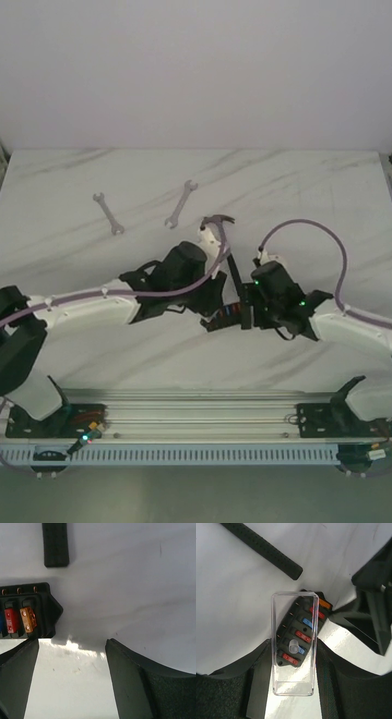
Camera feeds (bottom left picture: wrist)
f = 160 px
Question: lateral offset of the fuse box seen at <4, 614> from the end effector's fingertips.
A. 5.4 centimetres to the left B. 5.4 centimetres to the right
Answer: A

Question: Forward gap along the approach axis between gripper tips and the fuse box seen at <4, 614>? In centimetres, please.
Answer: 1.0 centimetres

